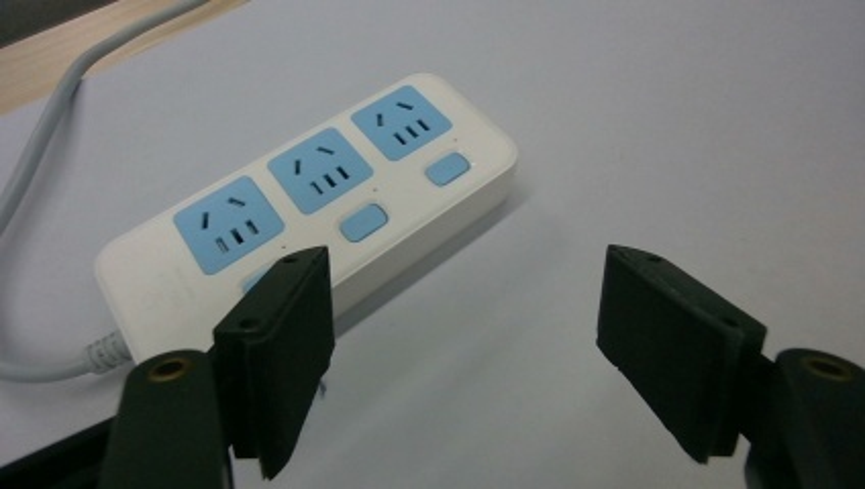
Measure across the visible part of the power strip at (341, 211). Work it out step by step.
Physical span ≈ 16.4 cm
Edges: (124, 333), (495, 126)
Span in pixels = sqrt((495 - 124)^2 + (333 - 126)^2) = 425 px
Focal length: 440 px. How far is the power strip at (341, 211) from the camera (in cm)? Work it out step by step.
Depth = focal length * physical span / span in pixels = 440 * 16.4 / 425 = 17.0 cm
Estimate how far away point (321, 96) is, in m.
0.247
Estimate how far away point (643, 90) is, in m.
0.251
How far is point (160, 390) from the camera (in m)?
0.062
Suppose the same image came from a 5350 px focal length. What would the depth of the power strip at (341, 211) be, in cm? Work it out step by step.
Depth = focal length * physical span / span in pixels = 5350 * 16.4 / 425 = 206.4 cm
